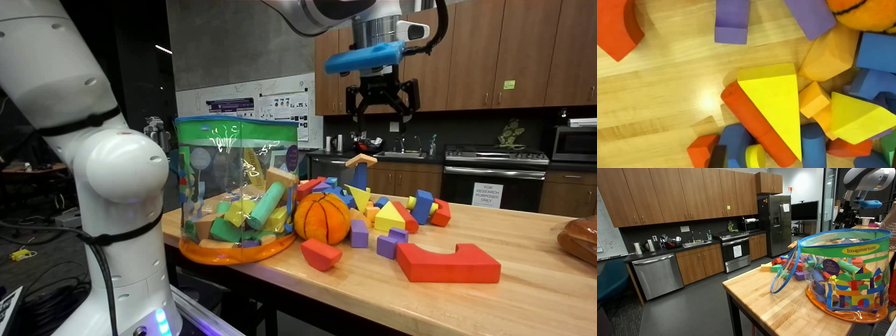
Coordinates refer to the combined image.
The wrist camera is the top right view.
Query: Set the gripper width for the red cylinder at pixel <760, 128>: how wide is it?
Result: 3.1 centimeters
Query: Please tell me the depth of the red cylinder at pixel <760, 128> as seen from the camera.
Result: 41.7 centimeters
